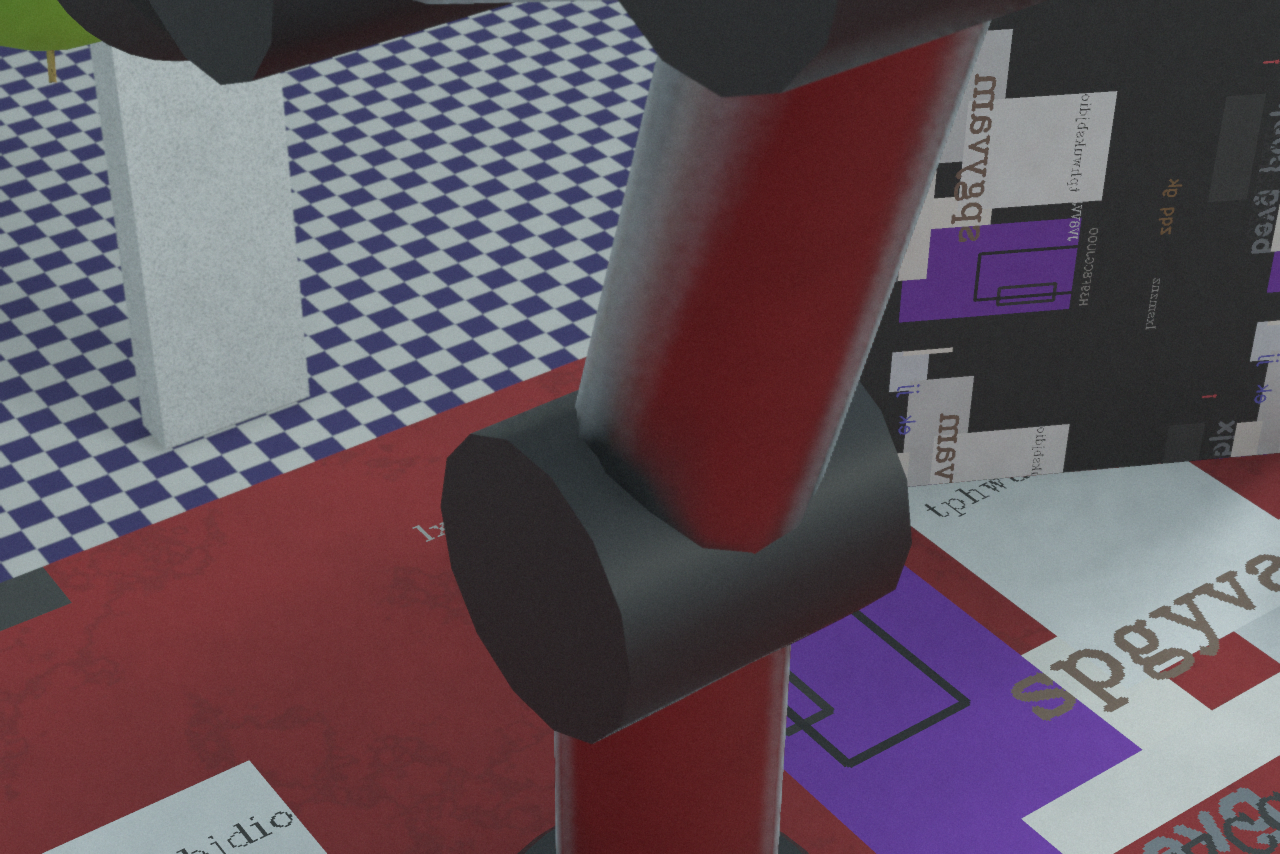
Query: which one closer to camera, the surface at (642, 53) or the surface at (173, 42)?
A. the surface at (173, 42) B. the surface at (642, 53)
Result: A
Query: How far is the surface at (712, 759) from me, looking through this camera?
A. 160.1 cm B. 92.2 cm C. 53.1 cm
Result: C
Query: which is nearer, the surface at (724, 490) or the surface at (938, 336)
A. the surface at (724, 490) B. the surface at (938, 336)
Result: A
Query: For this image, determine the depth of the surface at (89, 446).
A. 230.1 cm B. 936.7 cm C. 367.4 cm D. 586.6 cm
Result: A
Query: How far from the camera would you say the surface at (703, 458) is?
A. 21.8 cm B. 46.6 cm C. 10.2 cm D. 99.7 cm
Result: B
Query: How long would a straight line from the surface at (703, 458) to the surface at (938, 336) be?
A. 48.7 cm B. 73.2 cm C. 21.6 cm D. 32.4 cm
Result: D
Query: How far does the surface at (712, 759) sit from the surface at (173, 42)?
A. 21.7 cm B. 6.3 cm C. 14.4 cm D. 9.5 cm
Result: A
